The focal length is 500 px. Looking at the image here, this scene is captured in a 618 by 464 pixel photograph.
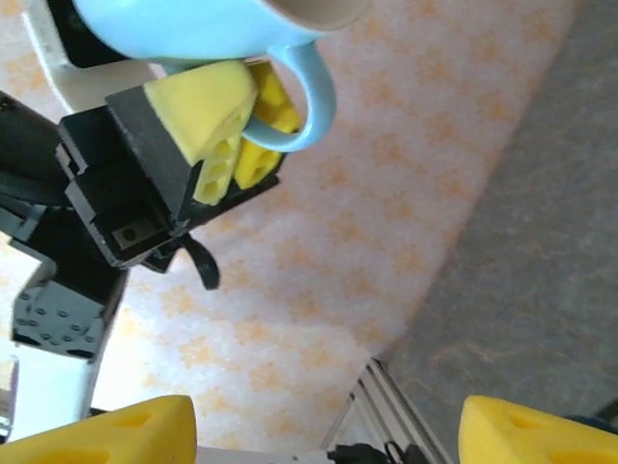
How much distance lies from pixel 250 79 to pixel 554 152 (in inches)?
23.08

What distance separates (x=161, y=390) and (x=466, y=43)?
2.417 feet

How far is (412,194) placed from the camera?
31.71 inches

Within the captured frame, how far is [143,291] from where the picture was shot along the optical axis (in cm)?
76.3

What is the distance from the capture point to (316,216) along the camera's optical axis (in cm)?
78.5

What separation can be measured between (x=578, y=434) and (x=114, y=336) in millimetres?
790

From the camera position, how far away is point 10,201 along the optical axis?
0.295m

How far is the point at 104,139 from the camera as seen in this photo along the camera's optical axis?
0.220m

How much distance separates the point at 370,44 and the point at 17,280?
2.033 feet

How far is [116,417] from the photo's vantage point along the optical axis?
80mm

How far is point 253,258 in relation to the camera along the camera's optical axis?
0.782m

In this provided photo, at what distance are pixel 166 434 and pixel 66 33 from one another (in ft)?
0.672

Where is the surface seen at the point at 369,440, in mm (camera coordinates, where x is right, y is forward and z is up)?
(94, 761, -323)

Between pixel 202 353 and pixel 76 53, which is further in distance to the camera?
pixel 202 353

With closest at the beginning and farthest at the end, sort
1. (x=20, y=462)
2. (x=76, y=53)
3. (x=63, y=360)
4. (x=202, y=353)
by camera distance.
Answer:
(x=20, y=462) → (x=76, y=53) → (x=63, y=360) → (x=202, y=353)

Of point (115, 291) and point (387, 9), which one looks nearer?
point (115, 291)

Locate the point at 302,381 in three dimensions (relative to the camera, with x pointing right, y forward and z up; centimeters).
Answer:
(-1.0, 85.5, -25.8)

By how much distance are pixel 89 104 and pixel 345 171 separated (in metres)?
0.561

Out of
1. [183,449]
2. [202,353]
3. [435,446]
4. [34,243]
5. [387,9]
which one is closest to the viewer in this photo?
[183,449]

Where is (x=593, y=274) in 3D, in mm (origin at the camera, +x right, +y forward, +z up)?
(301, 509, -45)

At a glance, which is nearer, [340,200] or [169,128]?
[169,128]

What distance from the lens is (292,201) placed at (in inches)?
30.37

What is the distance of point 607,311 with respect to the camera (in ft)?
1.560
